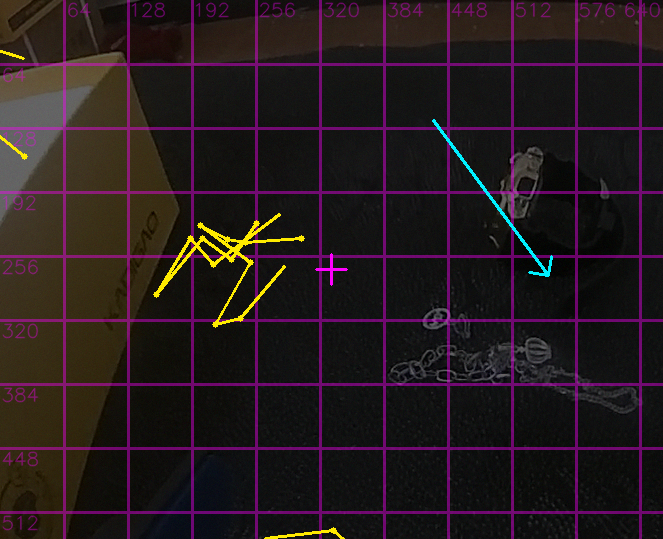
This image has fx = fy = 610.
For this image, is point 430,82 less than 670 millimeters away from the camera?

Yes

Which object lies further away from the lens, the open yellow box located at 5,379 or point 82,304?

point 82,304

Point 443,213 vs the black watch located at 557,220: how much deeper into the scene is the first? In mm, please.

46

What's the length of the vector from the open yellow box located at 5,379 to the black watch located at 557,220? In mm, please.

254

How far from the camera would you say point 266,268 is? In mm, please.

320

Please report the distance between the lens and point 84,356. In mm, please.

261

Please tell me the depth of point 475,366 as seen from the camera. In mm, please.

258

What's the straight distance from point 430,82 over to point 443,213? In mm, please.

139

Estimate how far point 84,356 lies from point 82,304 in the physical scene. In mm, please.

23

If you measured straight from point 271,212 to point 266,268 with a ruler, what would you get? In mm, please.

43

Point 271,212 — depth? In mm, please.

348

